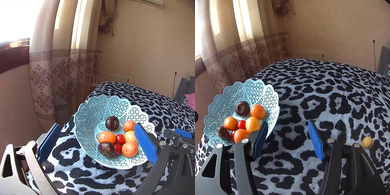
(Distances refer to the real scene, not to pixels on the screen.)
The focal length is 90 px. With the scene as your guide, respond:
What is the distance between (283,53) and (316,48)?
0.559m

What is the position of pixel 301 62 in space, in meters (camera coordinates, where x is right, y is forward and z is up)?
(0.048, 0.438, 0.175)

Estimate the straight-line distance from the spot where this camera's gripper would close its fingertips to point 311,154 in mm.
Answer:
87

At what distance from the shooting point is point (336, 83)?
11.81 inches

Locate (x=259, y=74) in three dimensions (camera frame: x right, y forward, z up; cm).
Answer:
(-14.3, 37.8, 10.2)

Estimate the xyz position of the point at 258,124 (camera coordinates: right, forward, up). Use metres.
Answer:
(-0.075, 0.186, -0.059)

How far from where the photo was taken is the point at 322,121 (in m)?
0.203

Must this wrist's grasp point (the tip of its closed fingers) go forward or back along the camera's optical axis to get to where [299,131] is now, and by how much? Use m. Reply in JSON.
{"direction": "forward", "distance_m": 0.065}

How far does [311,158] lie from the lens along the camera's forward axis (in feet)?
0.481

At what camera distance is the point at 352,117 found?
197mm

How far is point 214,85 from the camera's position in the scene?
0.497 m

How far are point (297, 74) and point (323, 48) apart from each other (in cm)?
130.7

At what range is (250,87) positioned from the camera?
260 millimetres

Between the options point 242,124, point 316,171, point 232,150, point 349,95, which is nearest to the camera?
point 232,150

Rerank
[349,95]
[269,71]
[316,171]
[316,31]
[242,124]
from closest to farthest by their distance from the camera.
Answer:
[316,171] < [242,124] < [349,95] < [269,71] < [316,31]

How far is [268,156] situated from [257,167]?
1.39 inches

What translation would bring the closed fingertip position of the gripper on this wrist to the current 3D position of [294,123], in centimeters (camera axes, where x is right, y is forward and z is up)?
(1.0, 7.9, -2.1)

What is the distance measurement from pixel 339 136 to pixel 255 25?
1.059 meters

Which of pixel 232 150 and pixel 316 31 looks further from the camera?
pixel 316 31

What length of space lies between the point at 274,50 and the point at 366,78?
45.98 inches

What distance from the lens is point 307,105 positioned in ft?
0.803

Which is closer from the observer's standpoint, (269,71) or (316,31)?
(269,71)

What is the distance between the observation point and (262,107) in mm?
212

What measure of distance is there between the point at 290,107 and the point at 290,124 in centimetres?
5.4

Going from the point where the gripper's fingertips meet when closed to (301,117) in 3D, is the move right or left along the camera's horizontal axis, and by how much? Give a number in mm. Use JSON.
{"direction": "right", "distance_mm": 26}

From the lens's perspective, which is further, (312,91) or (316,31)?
(316,31)

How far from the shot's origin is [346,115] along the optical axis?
203 millimetres
